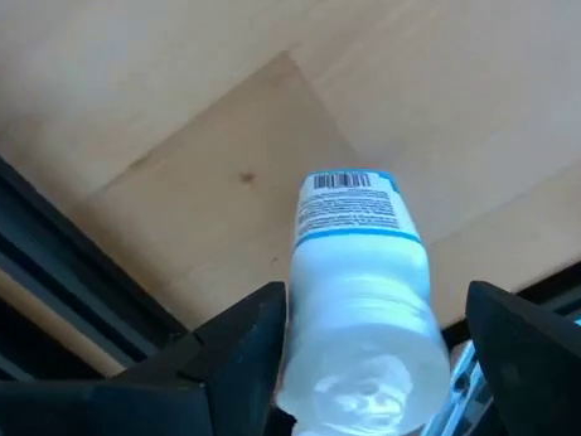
The white bottle at column 363, row 390 lies at roughly 9 cm from the camera.
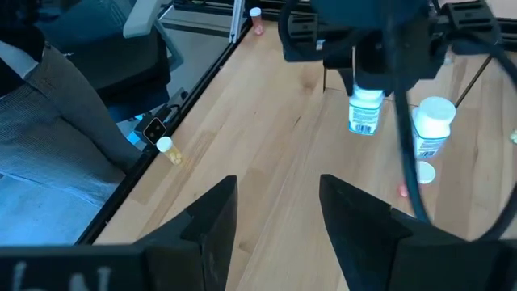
The white-capped bottle at column 367, row 99 lies at roughly 31 cm from the camera.
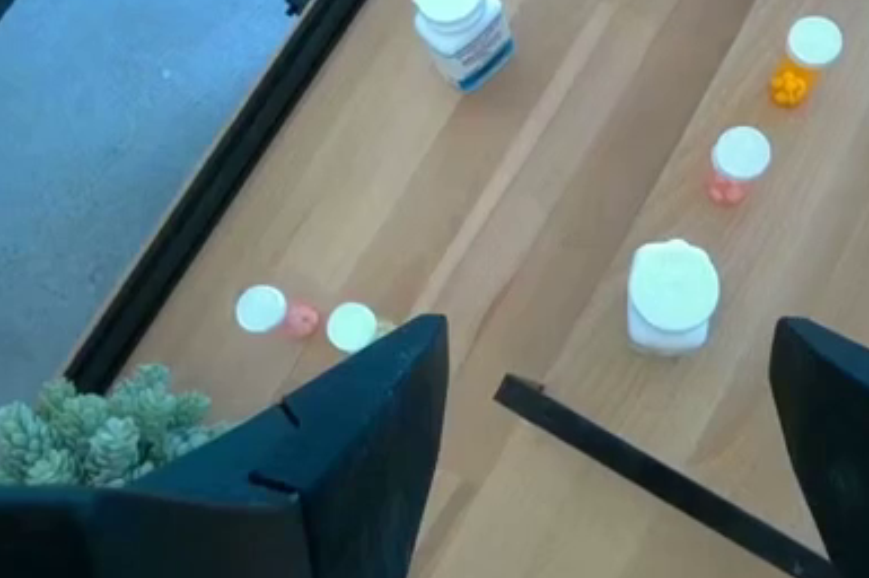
The plant at column 82, row 439 lies at roughly 34 cm from the camera.
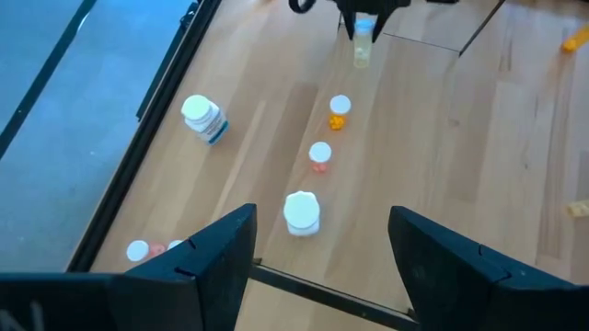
The white bottle at column 205, row 119 lies at roughly 43 cm from the camera.
